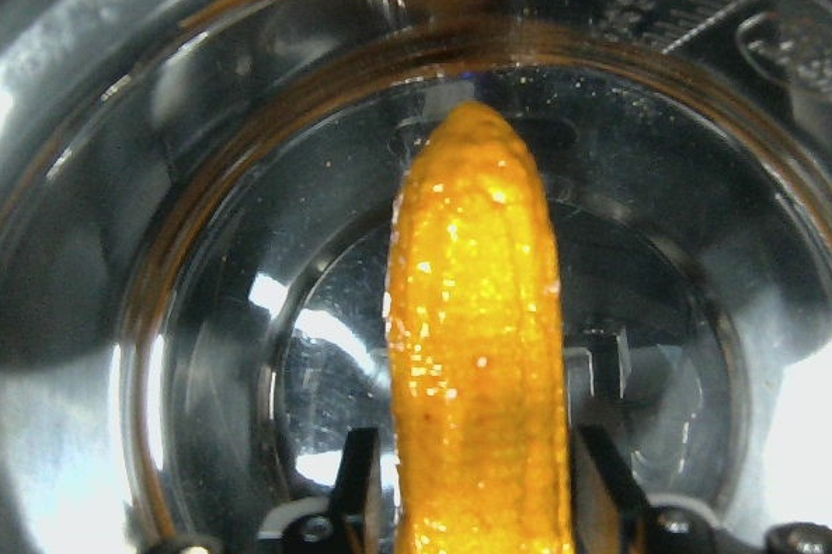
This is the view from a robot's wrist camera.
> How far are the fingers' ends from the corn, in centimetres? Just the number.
5.6
